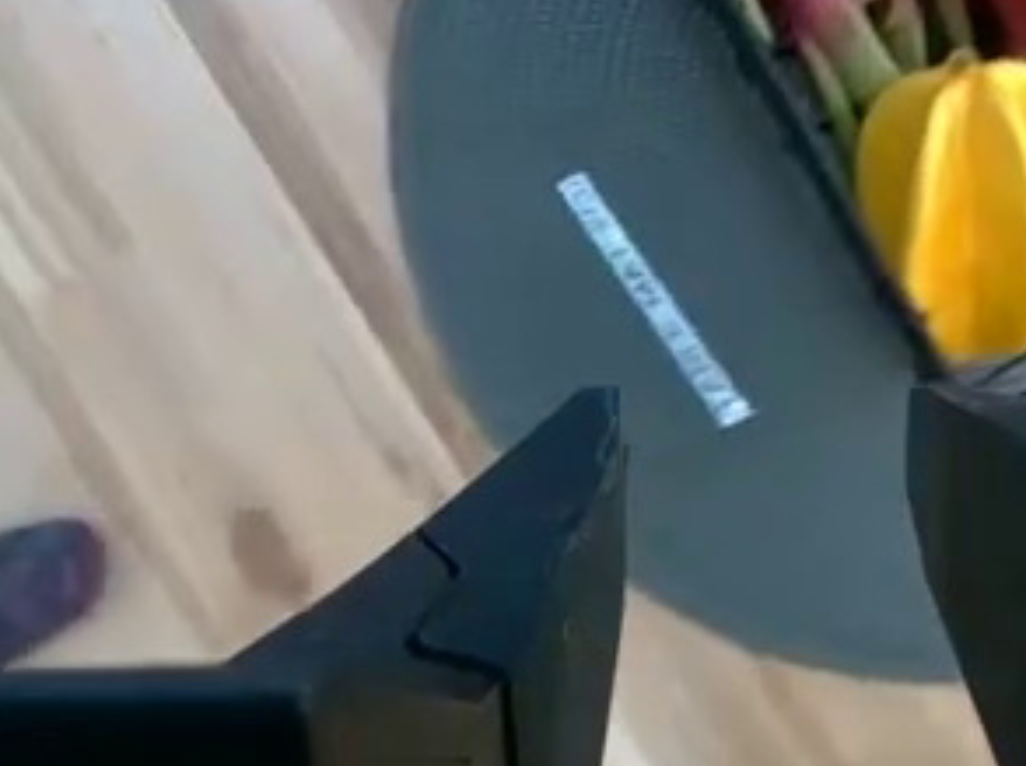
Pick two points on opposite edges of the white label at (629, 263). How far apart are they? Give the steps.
Actual size ≈ 10.0 cm
Edges: (569, 176), (738, 421)
Apparent size = √((738 - 569)² + (421 - 176)²) = 298 px
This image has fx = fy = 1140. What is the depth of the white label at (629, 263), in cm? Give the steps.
Distance = focal length · actual size / apparent size = 1140 · 10.0 / 298 = 38.3 cm
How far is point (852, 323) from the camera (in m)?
0.387
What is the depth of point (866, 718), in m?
0.374
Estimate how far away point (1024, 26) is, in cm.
35.6
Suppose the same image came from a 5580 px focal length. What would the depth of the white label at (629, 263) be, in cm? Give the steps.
Distance = focal length · actual size / apparent size = 5580 · 10.0 / 298 = 187.2 cm
